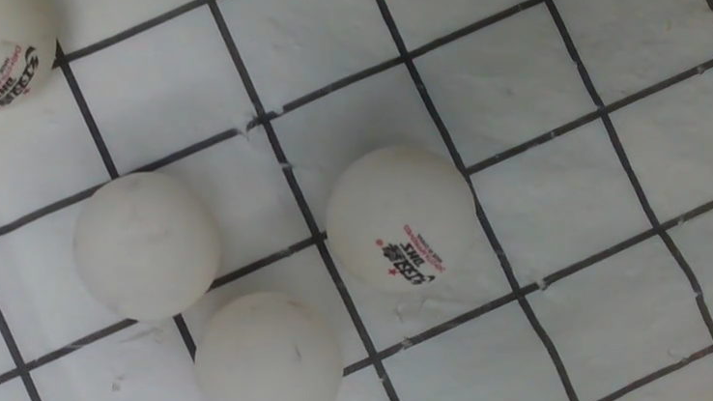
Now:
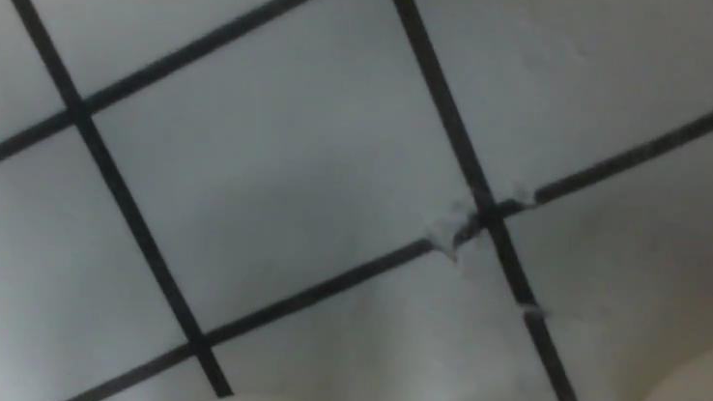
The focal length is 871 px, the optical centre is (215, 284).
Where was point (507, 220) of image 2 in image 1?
[271, 121]
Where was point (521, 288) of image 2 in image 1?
[280, 154]
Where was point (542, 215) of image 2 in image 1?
[287, 118]
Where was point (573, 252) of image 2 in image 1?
[302, 136]
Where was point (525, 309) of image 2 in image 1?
[282, 165]
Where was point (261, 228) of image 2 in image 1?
[152, 121]
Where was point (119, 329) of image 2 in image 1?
[76, 172]
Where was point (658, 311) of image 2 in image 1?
[345, 167]
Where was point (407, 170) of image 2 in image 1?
[223, 95]
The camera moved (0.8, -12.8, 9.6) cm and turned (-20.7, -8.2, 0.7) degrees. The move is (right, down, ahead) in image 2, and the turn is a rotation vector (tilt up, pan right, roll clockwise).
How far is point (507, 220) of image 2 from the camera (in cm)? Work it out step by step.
In image 1: (271, 121)
Lens distortion: small
Without the rotation = (271, 121) rotated by (20.7, 8.2, -0.7) degrees = (414, -256)
Parallax in y = -256 - 220 = -476 px
Pixels from centre = -256 - 284 = -540 px
Depth = (focal length * move down - pixels from centre * move ahead) / parallax = (871 * (-12.8) - (-540) * 9.6) / (-476) = (-11148.8 - (-5184)) / (-476) = -5964.8 / (-476) = 12.5 cm
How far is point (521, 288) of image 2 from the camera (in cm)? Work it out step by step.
In image 1: (280, 154)
Lens distortion: small
Without the rotation = (280, 154) rotated by (20.7, 8.2, -0.7) degrees = (423, -213)
Parallax in y = -213 - 288 = -501 px
Pixels from centre = -213 - 284 = -497 px
Depth = (focal length * move down - pixels from centre * move ahead) / parallax = (871 * (-12.8) - (-497) * 9.6) / (-501) = (-11148.8 - (-4771.2)) / (-501) = -6377.6 / (-501) = 12.7 cm
